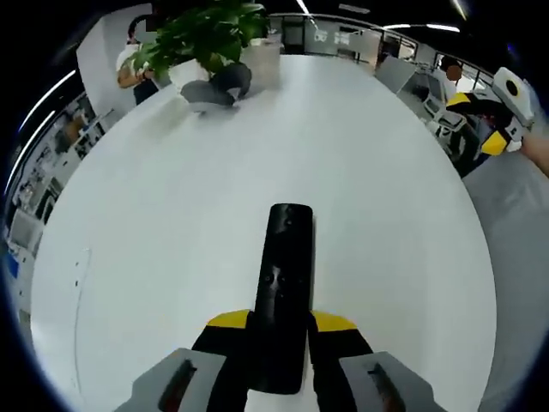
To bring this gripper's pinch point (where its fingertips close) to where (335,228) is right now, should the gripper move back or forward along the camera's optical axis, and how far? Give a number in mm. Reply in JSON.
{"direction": "forward", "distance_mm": 32}

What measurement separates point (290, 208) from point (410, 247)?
12.2 centimetres

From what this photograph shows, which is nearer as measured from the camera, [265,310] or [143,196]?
[265,310]

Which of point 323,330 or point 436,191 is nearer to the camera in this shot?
point 323,330

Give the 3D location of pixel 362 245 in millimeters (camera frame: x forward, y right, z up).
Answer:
(147, 68, -22)

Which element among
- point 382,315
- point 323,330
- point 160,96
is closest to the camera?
point 323,330

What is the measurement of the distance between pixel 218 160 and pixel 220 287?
6.08 inches

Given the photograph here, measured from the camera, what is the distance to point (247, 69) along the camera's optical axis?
28.8 cm

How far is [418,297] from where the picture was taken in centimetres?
11.8

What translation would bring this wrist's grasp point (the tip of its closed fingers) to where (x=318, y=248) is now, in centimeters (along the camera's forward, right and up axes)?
(2.3, 3.1, 2.7)

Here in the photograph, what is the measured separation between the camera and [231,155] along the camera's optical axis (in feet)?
0.700

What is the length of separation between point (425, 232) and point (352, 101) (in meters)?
0.319

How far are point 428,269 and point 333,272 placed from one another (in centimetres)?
10.1

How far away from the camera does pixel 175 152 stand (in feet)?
0.755

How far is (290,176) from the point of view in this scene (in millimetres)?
190

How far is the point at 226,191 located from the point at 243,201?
2.4 cm

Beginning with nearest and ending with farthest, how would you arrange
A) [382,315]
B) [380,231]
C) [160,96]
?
[382,315]
[380,231]
[160,96]

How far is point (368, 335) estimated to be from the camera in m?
0.107

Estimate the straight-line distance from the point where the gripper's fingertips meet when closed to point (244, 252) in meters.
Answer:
0.045

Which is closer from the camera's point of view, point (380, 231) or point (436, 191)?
point (380, 231)

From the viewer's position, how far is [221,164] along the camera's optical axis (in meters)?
0.205

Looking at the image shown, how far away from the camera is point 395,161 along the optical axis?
207mm

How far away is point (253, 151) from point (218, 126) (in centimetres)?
10.8

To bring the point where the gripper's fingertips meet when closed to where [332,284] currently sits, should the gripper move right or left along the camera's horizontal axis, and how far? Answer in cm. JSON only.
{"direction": "right", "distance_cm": 4.0}

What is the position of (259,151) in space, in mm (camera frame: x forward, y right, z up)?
(215, -31, 87)

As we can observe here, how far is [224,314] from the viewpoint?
0.302 feet

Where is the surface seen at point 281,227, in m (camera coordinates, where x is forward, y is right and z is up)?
(0.129, -0.002, -0.005)
